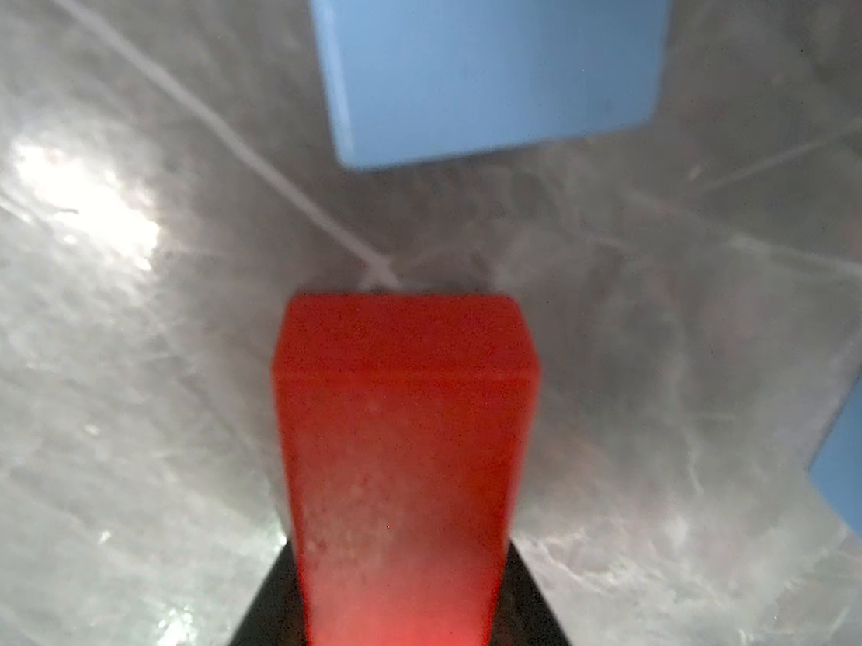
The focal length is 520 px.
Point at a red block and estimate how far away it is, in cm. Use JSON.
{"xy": [411, 578], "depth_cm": 7.3}
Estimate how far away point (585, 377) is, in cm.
8.3
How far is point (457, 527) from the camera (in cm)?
6.9
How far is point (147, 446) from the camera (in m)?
0.079
